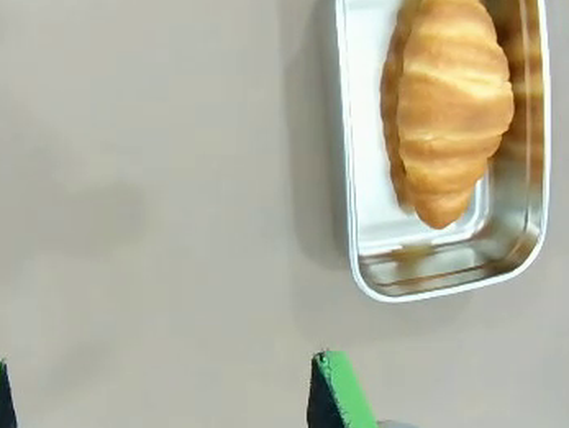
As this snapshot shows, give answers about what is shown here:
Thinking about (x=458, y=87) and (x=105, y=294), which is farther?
(x=105, y=294)

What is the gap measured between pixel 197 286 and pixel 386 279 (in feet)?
0.363

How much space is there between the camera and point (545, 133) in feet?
1.059

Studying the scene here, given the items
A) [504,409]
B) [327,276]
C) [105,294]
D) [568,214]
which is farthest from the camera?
[504,409]

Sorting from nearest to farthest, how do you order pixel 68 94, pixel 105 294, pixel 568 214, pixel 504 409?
1. pixel 68 94
2. pixel 105 294
3. pixel 568 214
4. pixel 504 409

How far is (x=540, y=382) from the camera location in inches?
17.38

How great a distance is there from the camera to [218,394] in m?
0.367

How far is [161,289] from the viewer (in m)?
0.339

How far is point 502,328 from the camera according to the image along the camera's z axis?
16.31 inches

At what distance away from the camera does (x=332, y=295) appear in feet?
1.212

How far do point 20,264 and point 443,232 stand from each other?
0.857ft

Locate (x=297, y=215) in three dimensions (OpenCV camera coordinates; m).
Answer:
(0.008, 0.001, 0.350)

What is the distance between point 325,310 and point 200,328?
79mm

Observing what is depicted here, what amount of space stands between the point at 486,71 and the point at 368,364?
203 millimetres

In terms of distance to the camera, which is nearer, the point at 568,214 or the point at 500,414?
the point at 568,214

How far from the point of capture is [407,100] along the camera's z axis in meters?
0.321

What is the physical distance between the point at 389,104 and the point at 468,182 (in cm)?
6.4

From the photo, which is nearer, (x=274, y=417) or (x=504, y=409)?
(x=274, y=417)

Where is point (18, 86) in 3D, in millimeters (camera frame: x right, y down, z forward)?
(-140, -69, 290)

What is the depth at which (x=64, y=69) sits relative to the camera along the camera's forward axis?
0.966ft

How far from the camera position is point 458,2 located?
30.6 centimetres

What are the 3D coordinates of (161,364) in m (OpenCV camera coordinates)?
(-0.074, 0.093, 0.352)

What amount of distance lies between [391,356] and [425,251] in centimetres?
7.6
